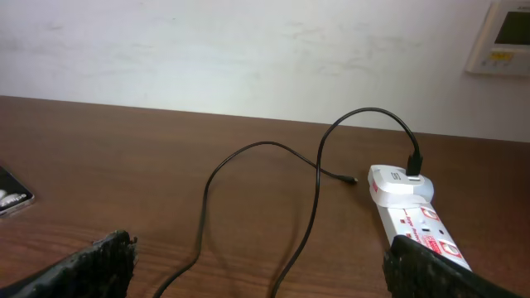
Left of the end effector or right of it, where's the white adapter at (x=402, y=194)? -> Relative to the end effector, the white adapter at (x=402, y=194) falls on the right.
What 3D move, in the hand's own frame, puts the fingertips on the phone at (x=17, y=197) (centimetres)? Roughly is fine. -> In the end effector's own frame, reaching the phone at (x=17, y=197) takes a move of 32cm to the left, 13cm down and 22cm forward.
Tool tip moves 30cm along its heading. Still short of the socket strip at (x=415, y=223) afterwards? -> No
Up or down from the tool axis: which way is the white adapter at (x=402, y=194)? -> In the gripper frame, pointing straight at the white adapter at (x=402, y=194) requires the gripper to move down.
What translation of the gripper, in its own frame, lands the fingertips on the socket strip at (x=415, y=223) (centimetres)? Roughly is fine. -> Using the gripper's own axes, the move from the fingertips to the socket strip at (x=415, y=223) is 18cm to the right, 14cm down and 18cm forward.
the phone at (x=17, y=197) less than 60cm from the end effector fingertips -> Yes
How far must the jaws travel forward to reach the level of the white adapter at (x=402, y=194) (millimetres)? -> The approach-axis offset between the TCP and the white adapter at (x=402, y=194) is 206mm.
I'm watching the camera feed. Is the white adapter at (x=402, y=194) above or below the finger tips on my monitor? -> The white adapter at (x=402, y=194) appears above the finger tips in the picture.
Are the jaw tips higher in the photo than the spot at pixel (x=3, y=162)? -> No.
